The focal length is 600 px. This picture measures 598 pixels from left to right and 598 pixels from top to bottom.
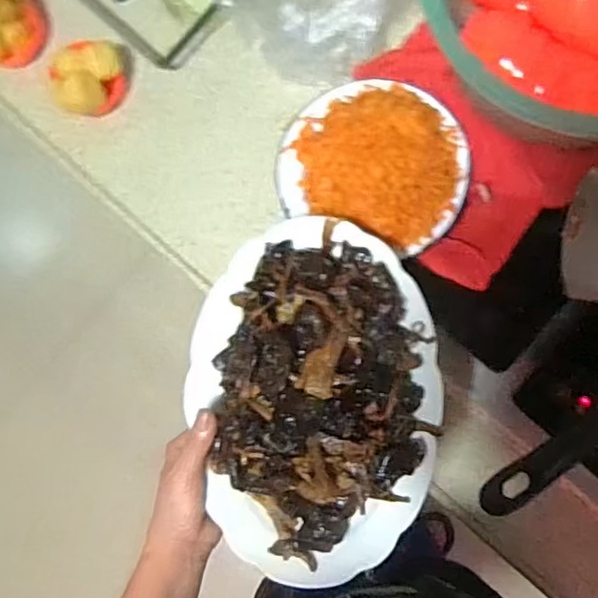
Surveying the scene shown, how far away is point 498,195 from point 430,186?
6.8 cm

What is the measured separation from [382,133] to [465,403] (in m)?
0.286

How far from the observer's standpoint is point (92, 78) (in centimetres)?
70.3

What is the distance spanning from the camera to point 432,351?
1.561ft

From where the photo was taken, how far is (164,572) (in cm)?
46.8

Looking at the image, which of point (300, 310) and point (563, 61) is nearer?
point (300, 310)

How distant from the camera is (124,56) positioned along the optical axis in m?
0.732

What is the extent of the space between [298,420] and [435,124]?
302 millimetres

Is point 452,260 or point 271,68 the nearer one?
point 452,260

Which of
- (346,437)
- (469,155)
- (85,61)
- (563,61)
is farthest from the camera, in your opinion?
(85,61)

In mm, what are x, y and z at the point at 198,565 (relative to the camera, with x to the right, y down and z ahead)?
(-83, 224, 483)

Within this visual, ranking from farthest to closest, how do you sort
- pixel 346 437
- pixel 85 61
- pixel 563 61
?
pixel 85 61, pixel 563 61, pixel 346 437

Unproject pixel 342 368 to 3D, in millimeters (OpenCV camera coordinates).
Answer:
(34, 54, 448)

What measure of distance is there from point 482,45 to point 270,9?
0.252 m

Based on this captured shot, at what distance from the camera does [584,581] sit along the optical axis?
58.5 cm

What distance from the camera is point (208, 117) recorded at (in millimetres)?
730

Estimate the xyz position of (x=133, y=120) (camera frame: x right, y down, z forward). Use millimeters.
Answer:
(-188, -198, 743)

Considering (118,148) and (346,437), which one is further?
(118,148)

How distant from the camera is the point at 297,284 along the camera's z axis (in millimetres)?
481

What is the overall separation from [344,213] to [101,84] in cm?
33.6

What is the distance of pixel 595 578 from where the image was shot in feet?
1.914

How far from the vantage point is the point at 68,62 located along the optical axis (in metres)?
0.716

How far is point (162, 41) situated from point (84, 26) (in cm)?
10.1
